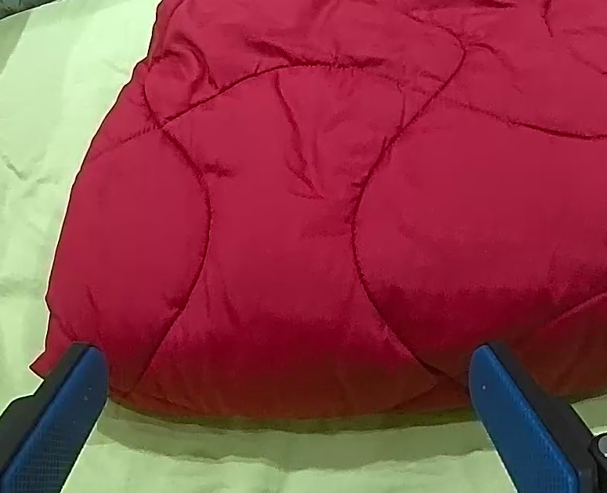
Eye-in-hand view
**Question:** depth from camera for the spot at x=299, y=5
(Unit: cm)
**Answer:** 26.8 cm

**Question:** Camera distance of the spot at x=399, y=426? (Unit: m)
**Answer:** 0.215 m

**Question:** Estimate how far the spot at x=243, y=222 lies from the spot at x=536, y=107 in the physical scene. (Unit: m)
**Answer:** 0.145 m

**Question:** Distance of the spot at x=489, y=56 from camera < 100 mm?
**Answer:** no

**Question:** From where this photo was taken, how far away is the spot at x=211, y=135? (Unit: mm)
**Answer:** 226 mm

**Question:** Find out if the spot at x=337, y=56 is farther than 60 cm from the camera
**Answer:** no

